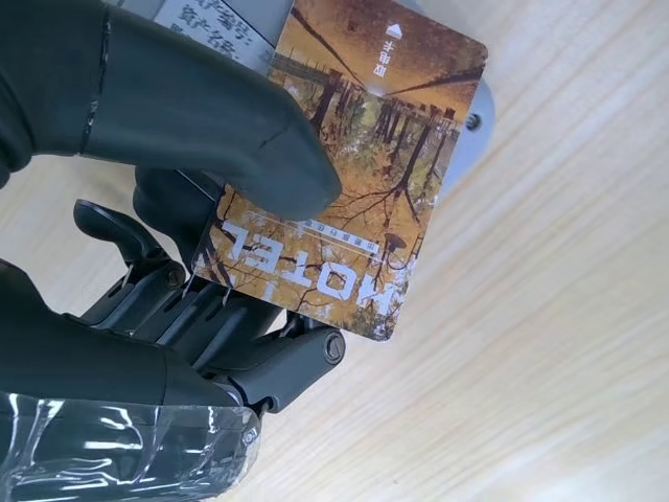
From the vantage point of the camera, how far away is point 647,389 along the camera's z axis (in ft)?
0.71

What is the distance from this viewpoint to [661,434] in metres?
0.23

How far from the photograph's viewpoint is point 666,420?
0.737 ft

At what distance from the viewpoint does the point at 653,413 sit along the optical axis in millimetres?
223

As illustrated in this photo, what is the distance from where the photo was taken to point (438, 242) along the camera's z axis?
0.615 feet

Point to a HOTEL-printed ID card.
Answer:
(351, 179)

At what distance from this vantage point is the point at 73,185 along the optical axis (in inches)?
7.64
